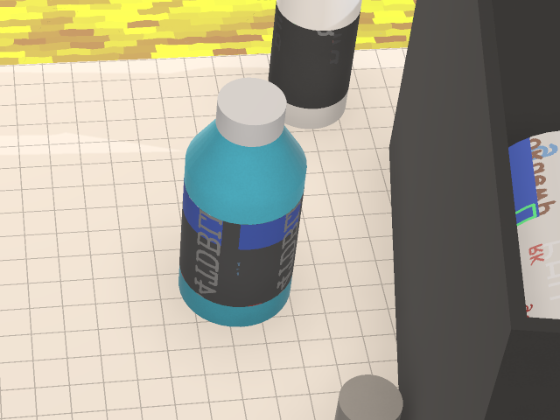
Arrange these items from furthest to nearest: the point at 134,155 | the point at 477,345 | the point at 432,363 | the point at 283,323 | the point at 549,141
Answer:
1. the point at 134,155
2. the point at 283,323
3. the point at 549,141
4. the point at 432,363
5. the point at 477,345

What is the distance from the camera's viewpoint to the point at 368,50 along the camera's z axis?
0.906 meters

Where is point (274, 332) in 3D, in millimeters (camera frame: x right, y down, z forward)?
(-3, 58, 761)

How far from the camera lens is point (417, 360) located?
0.687 metres

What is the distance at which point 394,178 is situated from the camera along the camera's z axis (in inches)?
32.29

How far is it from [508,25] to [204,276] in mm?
195

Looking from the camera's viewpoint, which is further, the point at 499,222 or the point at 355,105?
the point at 355,105

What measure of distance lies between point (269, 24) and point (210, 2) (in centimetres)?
7.9

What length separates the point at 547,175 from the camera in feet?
2.250

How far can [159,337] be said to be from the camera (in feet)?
2.473

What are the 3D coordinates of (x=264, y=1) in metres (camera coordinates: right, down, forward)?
(-0.019, -0.253, 1.943)

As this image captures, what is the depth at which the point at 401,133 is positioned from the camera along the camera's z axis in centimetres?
80.4

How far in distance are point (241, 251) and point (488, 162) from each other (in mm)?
199

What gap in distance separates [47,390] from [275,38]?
0.225 metres

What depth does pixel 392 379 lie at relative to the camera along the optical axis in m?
0.748

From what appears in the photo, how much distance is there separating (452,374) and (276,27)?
0.946ft

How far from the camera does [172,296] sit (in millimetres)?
771

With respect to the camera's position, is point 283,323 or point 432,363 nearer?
point 432,363

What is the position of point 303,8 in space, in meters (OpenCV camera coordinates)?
(0.012, -0.101, 0.800)

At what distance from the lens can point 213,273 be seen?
73.7 cm

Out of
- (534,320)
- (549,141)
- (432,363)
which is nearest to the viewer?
(534,320)

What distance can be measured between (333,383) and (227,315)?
6.0cm

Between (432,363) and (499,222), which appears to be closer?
(499,222)
